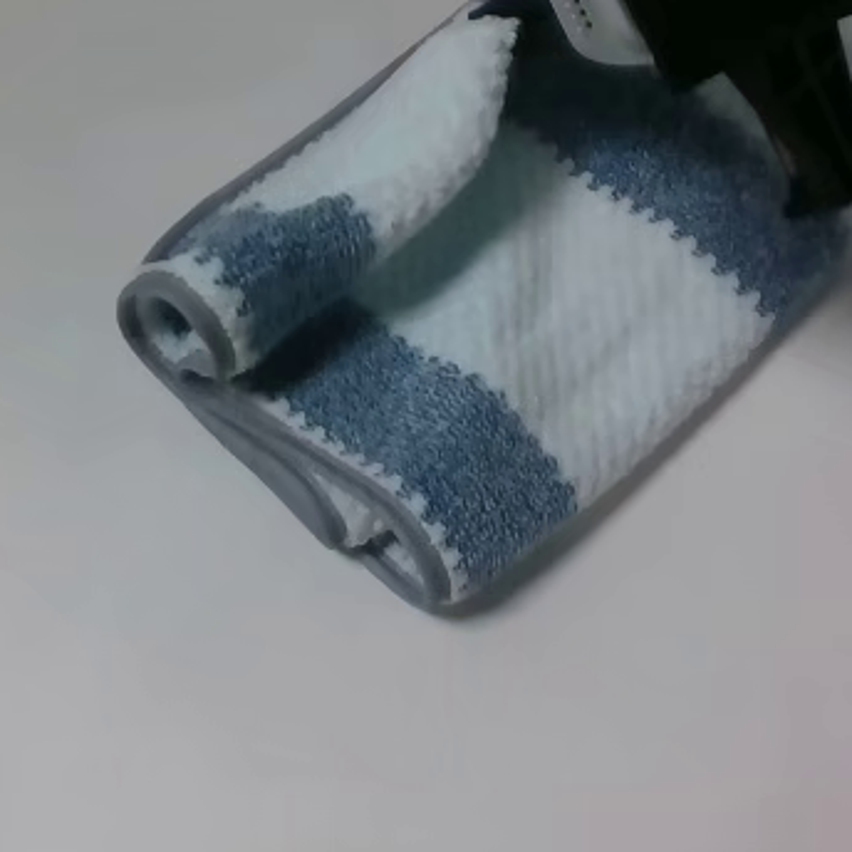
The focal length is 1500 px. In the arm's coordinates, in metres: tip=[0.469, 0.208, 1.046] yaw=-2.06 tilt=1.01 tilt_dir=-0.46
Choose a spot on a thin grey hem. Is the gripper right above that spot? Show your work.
Thin grey hem: at (295, 471)
Spot straight below the gripper: below the picture
Offset right in the picture: about -0.002 m
Offset up in the picture: about 0.165 m
Picture right, in the arm's axes = (cos(yaw), sin(yaw)) = (cos(-2.06), sin(-2.06)) = (-0.470, -0.883)
Picture up, in the arm's axes = (-sin(yaw), cos(yaw)) = (0.883, -0.470)
Move = offset right * picture right + offset up * picture up = -0.002 * (-0.470, -0.883) + 0.165 * (0.883, -0.470) = (0.147, -0.076) m
Target = tip + move = (0.469, 0.208) + (0.147, -0.076) = (0.616, 0.132) m
Distance to move = sqrt(0.147^2 + (-0.076)^2) = 0.165 m
Lined up (within 0.02 m)? 0.165 >= 0.02, so no
